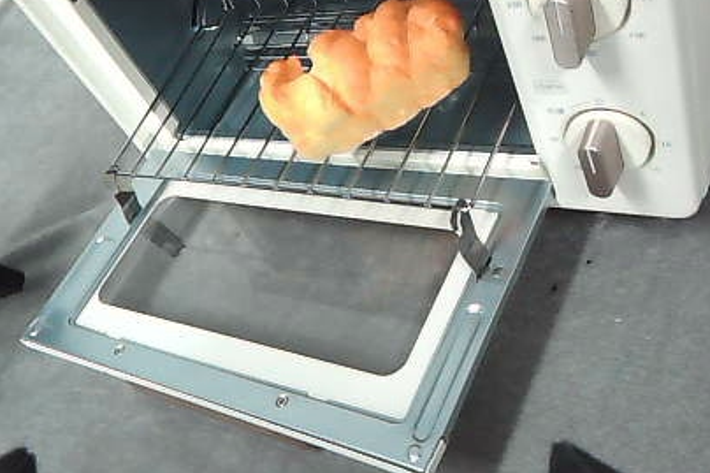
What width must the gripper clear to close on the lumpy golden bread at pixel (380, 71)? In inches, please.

2.1

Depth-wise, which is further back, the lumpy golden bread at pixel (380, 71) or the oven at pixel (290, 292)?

oven

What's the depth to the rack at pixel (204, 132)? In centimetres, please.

54.5

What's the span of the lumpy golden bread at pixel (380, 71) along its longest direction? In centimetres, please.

10.1

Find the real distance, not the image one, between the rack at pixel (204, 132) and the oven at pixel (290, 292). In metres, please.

0.137

